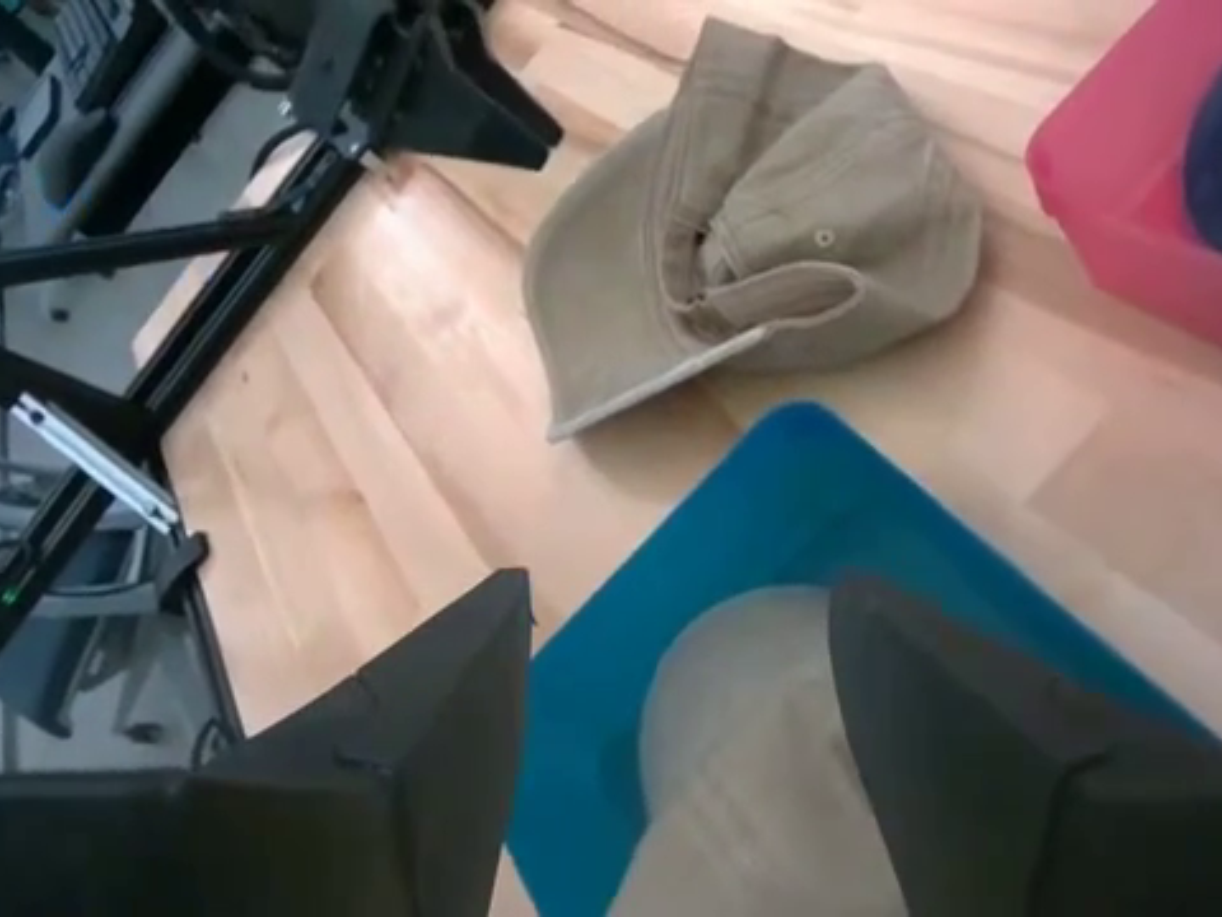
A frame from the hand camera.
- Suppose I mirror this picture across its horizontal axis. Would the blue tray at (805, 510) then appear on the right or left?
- right
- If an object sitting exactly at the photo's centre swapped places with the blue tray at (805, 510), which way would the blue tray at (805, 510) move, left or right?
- left
